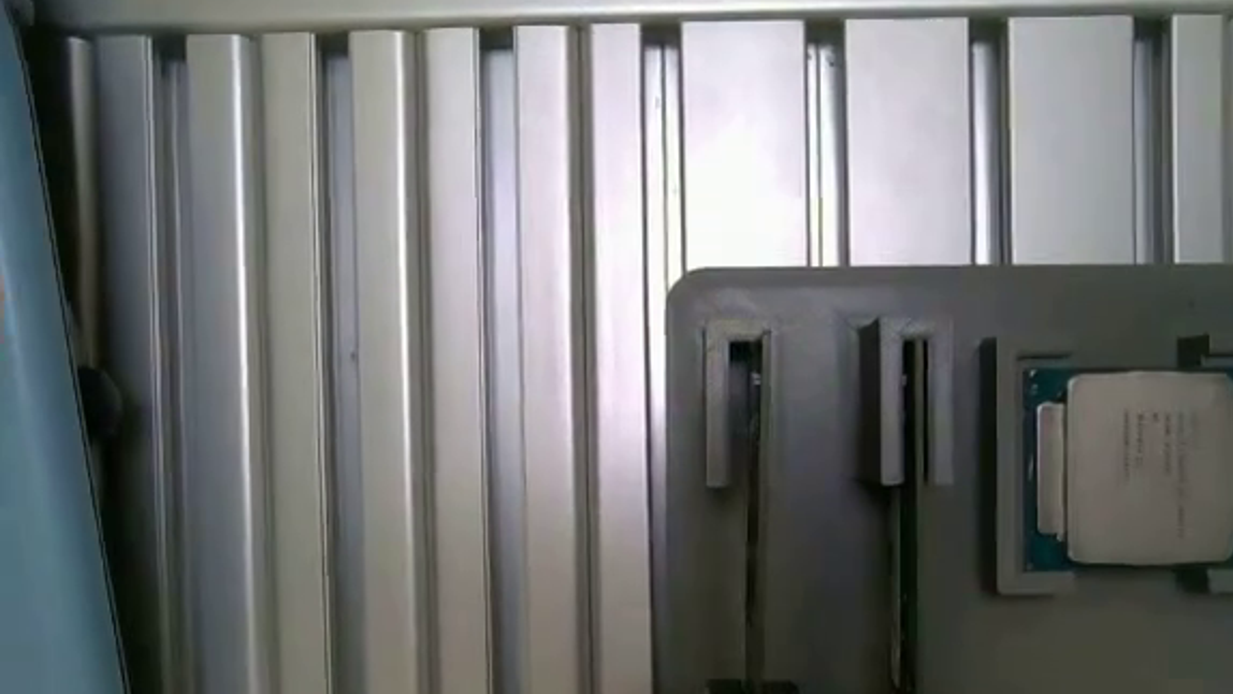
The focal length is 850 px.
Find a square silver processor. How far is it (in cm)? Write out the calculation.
Location: (1148, 432)
Endpoints: (1151, 372), (1151, 564)
Apparent size = 564 − 372 = 192 px
Real size ≈ 4.2 cm
Distance from the camera = focal length × real size ÷ apparent size = 850 × 4.2 ÷ 192 = 18.6 cm
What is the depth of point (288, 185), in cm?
20.5
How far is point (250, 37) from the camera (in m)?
0.205
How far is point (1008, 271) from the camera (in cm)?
19.8
